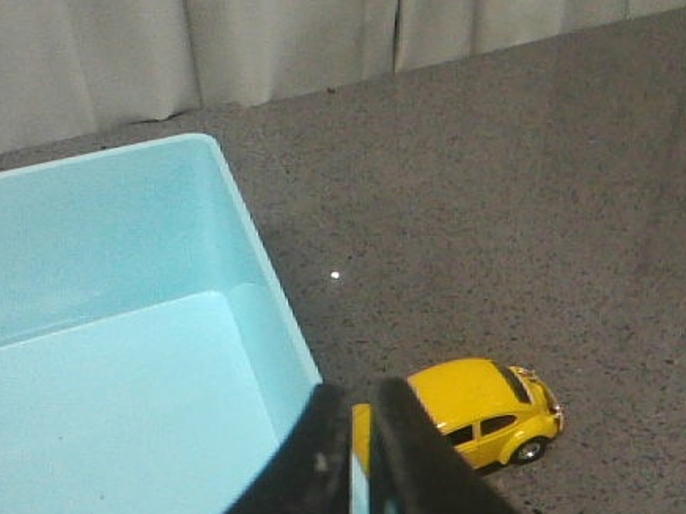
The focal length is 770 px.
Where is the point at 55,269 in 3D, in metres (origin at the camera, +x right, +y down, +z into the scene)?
(-0.147, 0.006, 0.402)

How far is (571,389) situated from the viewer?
392 millimetres

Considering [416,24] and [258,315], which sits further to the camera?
[416,24]

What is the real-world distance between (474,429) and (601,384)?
9.3cm

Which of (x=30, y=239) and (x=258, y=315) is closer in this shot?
(x=258, y=315)

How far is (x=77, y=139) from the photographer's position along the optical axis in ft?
1.932

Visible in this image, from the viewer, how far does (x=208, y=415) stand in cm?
38.1

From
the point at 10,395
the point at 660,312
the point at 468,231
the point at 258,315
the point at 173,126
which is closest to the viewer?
the point at 258,315

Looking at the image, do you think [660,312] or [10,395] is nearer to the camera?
[10,395]

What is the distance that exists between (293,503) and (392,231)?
0.421m

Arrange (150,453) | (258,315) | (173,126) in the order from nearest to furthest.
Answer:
(258,315)
(150,453)
(173,126)

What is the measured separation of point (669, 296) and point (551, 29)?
0.346 m

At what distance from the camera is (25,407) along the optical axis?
15.37 inches

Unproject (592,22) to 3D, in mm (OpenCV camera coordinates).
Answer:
(230, -216, 714)

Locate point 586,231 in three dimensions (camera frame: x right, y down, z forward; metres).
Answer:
(0.153, -0.016, 0.487)

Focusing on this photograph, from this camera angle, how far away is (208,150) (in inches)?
15.02

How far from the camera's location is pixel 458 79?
25.42 inches

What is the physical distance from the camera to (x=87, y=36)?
54.4 cm

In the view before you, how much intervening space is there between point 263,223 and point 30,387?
6.84 inches

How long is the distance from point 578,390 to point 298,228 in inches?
7.98

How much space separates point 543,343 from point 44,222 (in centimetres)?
26.4

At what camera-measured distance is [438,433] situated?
0.319ft

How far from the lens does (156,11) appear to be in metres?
0.556
